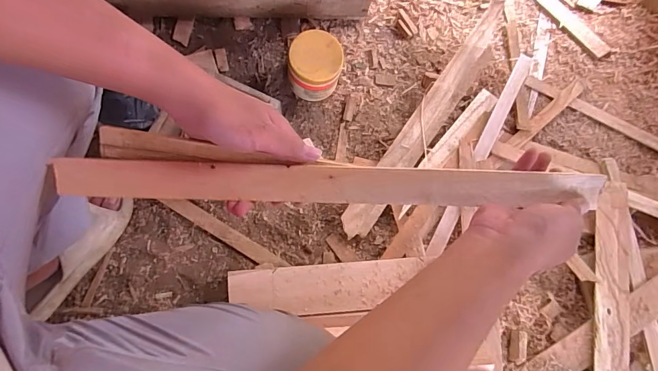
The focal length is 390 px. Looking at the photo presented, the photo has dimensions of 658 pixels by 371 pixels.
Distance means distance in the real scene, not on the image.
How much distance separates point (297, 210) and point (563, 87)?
58.2 centimetres

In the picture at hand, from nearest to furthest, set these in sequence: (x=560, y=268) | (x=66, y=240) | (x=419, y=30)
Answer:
(x=66, y=240)
(x=560, y=268)
(x=419, y=30)

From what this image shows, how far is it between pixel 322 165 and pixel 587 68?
67.9 cm

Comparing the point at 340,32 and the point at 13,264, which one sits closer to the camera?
the point at 13,264

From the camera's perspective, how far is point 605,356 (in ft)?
2.133

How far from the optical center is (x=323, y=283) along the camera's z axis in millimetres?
656

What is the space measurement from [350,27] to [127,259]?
63.9 centimetres

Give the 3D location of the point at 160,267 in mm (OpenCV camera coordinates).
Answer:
(-308, 150, 703)

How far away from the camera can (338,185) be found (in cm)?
39.9

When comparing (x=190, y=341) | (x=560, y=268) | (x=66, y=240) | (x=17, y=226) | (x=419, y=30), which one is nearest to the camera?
(x=190, y=341)

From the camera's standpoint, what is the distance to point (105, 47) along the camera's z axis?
31.9cm

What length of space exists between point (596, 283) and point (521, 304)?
0.422 ft

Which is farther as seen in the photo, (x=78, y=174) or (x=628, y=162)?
(x=628, y=162)

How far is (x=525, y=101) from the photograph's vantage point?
2.505 ft

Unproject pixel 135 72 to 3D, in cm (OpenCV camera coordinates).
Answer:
(-16.7, -9.7, 33.2)

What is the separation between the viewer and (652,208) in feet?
2.291

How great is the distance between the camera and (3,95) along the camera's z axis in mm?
336

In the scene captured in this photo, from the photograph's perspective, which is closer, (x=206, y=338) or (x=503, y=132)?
(x=206, y=338)

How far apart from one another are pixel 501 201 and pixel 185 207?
54.8 cm

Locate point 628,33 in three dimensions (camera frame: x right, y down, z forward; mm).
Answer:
(602, -305, 775)

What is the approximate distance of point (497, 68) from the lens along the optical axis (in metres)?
0.770

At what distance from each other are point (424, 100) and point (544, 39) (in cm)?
29.5

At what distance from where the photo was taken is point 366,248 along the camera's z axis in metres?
0.716
